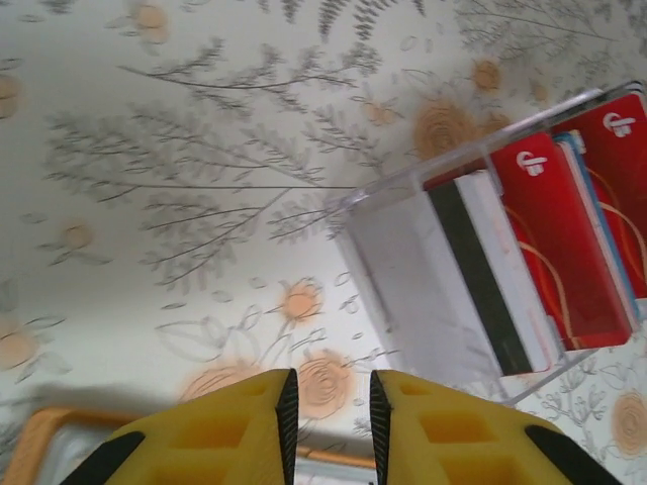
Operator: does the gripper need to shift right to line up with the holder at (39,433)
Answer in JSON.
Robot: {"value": false}
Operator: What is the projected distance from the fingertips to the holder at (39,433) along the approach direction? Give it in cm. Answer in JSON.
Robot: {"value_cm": 2}
